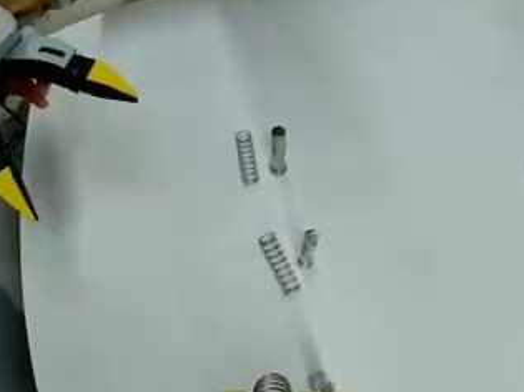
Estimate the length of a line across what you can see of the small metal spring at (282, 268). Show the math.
True size ≈ 5.4 cm
Opposite edges: (265, 234), (294, 292)
Size in pixels = √((294 − 265)² + (292 − 234)²) = 65 px
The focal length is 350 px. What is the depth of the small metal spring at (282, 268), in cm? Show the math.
Depth = focal length × true size ÷ size in pixels = 350 × 5.4 ÷ 65 = 29.1 cm
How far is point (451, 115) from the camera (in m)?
0.344
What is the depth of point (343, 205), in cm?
30.7
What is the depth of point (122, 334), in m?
0.273
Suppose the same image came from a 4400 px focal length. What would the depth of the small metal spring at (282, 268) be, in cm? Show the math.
Depth = focal length × true size ÷ size in pixels = 4400 × 5.4 ÷ 65 = 365.5 cm
